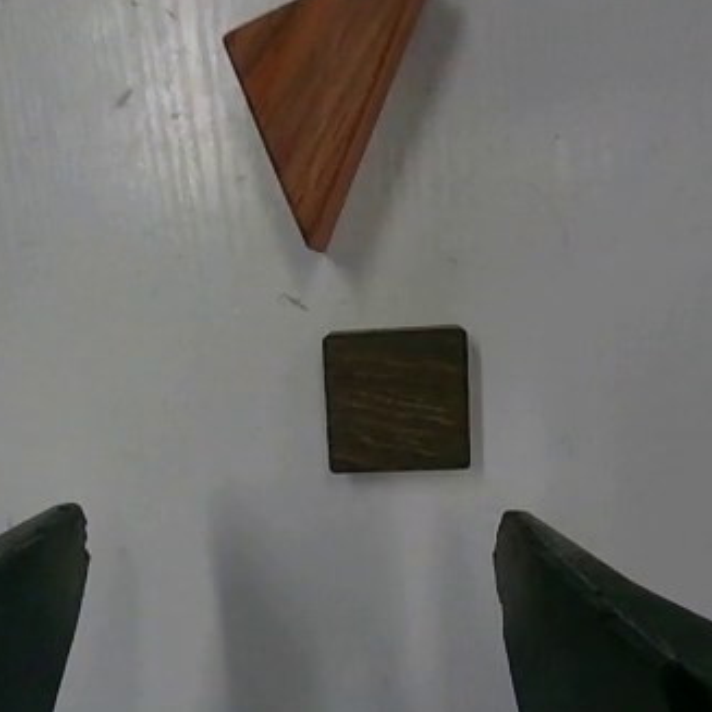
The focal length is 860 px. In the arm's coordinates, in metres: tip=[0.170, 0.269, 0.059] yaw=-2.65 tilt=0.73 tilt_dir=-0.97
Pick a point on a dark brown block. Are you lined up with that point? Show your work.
Dark brown block: at (395, 382)
Spot straight below the gripper: (319, 469)
Offset right in the picture ≈ 0.017 m
Offset up in the picture ≈ 0.021 m
Picture right, in the arm's axes = (cos(yaw), sin(yaw)) = (cos(-2.65), sin(-2.65)) = (-0.882, -0.472)
Picture up, in the arm's axes = (-sin(yaw), cos(yaw)) = (0.472, -0.882)
Move = offset right · picture right + offset up · picture up = 0.017 · (-0.882, -0.472) + 0.021 · (0.472, -0.882) = (-0.005, -0.027) m
Goal = tip + move = (0.170, 0.269) + (-0.005, -0.027) = (0.165, 0.242) m
Distance to move = √((-0.005)² + (-0.027)²) = 0.027 m
Lined up (within 0.02 m)? 0.027 ≥ 0.02, so no
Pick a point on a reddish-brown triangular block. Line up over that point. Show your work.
Reddish-brown triangular block: at (316, 62)
Spot straight below the gripper: (319, 469)
Offset right in the picture ≈ 0.003 m
Offset up in the picture ≈ 0.082 m
Picture right, in the arm's axes = (cos(yaw), sin(yaw)) = (cos(-2.65), sin(-2.65)) = (-0.882, -0.472)
Picture up, in the arm's axes = (-sin(yaw), cos(yaw)) = (0.472, -0.882)
Move = offset right · picture right + offset up · picture up = 0.003 · (-0.882, -0.472) + 0.082 · (0.472, -0.882) = (0.036, -0.074) m
Goal = tip + move = (0.170, 0.269) + (0.036, -0.074) = (0.206, 0.195) m
Distance to move = √(0.036² + (-0.074)²) = 0.082 m
Lined up to begin with (within 0.02 m)? 0.082 ≥ 0.02, so no
